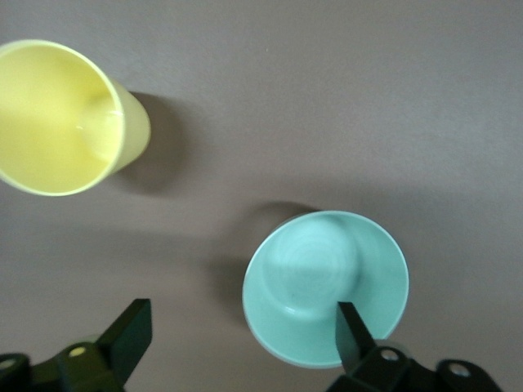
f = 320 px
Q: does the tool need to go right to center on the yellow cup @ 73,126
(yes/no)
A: no
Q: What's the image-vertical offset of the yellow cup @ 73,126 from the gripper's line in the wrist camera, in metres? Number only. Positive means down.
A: -0.11
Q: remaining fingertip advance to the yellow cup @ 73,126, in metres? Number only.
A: 0.07
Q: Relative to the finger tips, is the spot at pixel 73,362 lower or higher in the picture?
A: lower
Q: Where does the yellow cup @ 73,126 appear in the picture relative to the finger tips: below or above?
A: above
